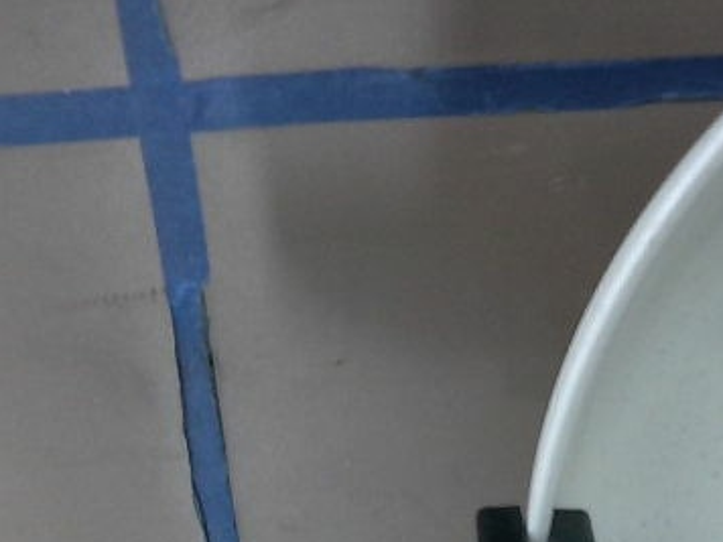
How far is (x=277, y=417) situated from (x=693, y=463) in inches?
3.73

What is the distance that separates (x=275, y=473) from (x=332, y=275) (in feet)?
0.167

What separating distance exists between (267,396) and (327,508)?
0.106ft

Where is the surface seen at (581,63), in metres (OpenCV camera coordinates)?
(0.044, -0.042, 0.190)

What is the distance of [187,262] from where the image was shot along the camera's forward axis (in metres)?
0.204

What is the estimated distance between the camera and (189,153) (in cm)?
19.7

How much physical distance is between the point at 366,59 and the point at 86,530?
126mm

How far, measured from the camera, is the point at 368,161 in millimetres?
197

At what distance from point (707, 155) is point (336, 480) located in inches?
4.76

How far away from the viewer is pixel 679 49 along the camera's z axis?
18.9cm

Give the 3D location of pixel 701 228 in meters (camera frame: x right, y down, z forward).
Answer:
(0.053, -0.007, 0.145)

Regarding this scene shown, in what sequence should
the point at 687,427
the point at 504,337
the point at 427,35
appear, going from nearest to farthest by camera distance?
1. the point at 687,427
2. the point at 427,35
3. the point at 504,337

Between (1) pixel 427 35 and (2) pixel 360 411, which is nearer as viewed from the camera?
(1) pixel 427 35

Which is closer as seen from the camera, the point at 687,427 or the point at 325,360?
the point at 687,427

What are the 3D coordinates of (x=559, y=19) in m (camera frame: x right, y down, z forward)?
(0.039, -0.049, 0.187)

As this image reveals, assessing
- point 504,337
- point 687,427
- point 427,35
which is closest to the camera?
point 687,427

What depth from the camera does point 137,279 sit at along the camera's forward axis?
20.5cm

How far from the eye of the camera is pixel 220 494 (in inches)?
8.75

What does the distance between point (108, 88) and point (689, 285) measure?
11.6cm

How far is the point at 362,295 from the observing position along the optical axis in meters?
0.207

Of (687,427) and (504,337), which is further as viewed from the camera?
(504,337)

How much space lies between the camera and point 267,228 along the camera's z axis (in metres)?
0.202

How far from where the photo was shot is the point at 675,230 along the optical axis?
14.2 cm
